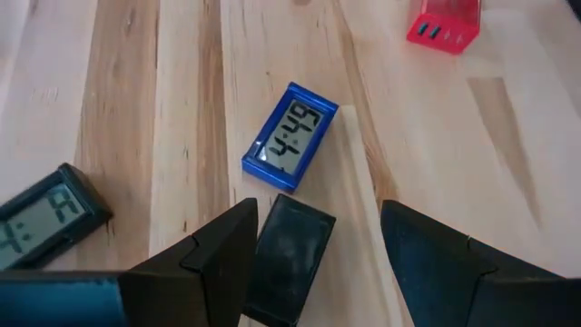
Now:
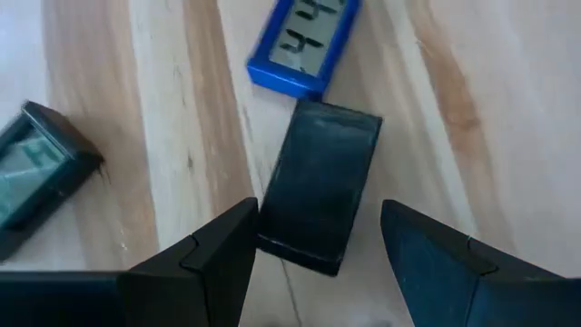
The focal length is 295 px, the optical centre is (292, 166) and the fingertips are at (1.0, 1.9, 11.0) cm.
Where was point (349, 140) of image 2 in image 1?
[311, 227]
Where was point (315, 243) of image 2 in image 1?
[278, 305]
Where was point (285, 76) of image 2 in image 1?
[269, 171]
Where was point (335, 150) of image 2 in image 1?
[300, 233]
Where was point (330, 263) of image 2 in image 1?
[288, 325]
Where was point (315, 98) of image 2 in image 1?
[289, 191]
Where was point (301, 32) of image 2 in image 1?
[285, 140]
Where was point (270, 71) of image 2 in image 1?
[258, 166]
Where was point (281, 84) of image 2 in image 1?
[265, 177]
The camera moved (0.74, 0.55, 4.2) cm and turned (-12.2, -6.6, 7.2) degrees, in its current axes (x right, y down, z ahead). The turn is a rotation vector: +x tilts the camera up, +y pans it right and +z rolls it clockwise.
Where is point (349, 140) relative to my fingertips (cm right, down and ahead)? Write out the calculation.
In image 1: (311, 227)
Lens distortion: small
Without the rotation = (311, 227) rotated by (12.2, 6.6, -7.2) degrees = (348, 159)
Parallax in y = 159 - 140 = 19 px
Pixels from centre = 159 - 166 = -7 px
Depth = (focal length × move down - pixels from centre × move ahead) / parallax = (295 × 0.55 - (-7) × 4.2) / 19 = (162.25 - (-29.4)) / 19 = 191.65 / 19 = 10.1 cm
Right of the camera = (x - centre x) × depth / focal length = (349 - 292) × 10.1 / 295 = 2.0 cm
Down from the camera = (y - centre y) × depth / focal length = (140 - 166) × 10.1 / 295 = -0.9 cm
Offset = (right, down, depth) - fingertips = (2.0, -0.9, 10.1) - (1.0, 1.9, 11.0) = (1.0, -2.8, -0.9) cm
Would the fingertips close on that exact spot? no
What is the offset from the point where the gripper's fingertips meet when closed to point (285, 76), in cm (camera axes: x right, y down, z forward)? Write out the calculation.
In image 1: (269, 171)
Lens distortion: small
Without the rotation = (269, 171) rotated by (12.2, 6.6, -7.2) degrees = (300, 108)
Parallax in y = 108 - 76 = 32 px
Pixels from centre = 108 - 166 = -58 px
Depth = (focal length × move down - pixels from centre × move ahead) / parallax = (295 × 0.55 - (-58) × 4.2) / 32 = (162.25 - (-243.6)) / 32 = 405.85 / 32 = 12.7 cm
Right of the camera = (x - centre x) × depth / focal length = (285 - 292) × 12.7 / 295 = -0.3 cm
Down from the camera = (y - centre y) × depth / focal length = (76 - 166) × 12.7 / 295 = -3.9 cm
Offset = (right, down, depth) - fingertips = (-0.3, -3.9, 12.7) - (1.0, 1.9, 11.0) = (-1.3, -5.8, 1.7) cm
Would the fingertips close on that exact spot? no
